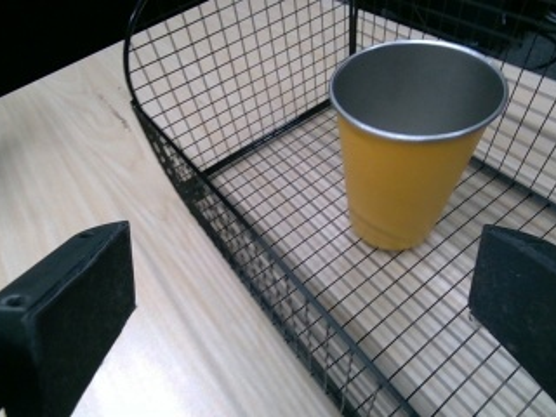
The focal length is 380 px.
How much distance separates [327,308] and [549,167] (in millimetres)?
207

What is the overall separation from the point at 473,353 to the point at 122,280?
21.4 centimetres

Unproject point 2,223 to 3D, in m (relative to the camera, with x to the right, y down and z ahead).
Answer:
(-0.253, 0.014, 0.336)

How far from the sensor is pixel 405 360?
22.5 centimetres

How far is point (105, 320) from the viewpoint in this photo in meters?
0.075

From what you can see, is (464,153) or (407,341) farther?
(407,341)

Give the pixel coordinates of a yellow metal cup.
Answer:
(416, 146)

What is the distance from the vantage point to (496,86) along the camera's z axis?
7.55 inches

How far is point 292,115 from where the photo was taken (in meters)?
0.379

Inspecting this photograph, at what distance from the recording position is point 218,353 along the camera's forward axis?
0.242 meters

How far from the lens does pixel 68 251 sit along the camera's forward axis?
73 mm

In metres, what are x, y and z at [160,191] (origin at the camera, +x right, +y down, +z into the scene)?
(-0.106, -0.015, 0.337)

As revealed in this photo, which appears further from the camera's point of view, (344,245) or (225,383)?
(344,245)

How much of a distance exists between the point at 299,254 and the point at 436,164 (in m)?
0.125

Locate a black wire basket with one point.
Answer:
[244, 79]

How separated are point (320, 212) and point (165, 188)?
0.142 m

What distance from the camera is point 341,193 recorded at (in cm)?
30.7

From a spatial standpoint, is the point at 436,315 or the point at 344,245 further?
the point at 344,245

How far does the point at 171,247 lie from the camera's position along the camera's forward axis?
0.298 metres
